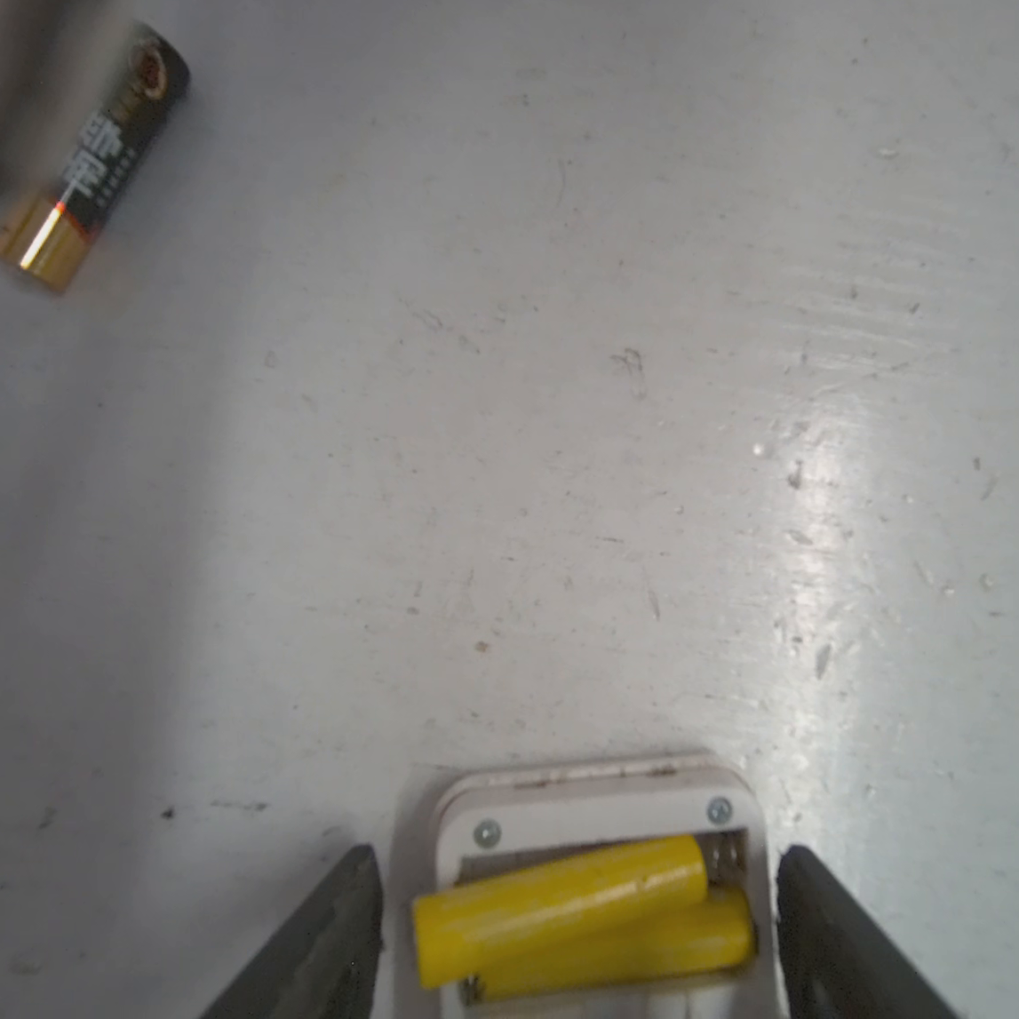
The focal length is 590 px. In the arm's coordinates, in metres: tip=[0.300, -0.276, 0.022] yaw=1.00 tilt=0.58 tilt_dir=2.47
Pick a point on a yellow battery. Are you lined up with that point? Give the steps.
Yellow battery: pixel (529, 910)
Going straight down, the gripper lands at: (557, 875)
Offset right in the image ≈ -0.004 m
Offset up in the image ≈ 0.000 m
Image right, in the arm's axes = (cos(yaw), sin(yaw)) = (cos(1.00), sin(1.00)) = (0.540, 0.841)
Image up, in the arm's axes = (-sin(yaw), cos(yaw)) = (-0.841, 0.540)
Move = offset right × image right + offset up × image up = -0.004 × (0.540, 0.841) + 0.000 × (-0.841, 0.540) = (-0.002, -0.003) m
Target = tip + move = (0.300, -0.276) + (-0.002, -0.003) = (0.298, -0.279) m
Length of the move = √((-0.002)² + (-0.003)²) = 0.004 m
Lined up (within 0.02 m)? 0.004 < 0.02, so yes
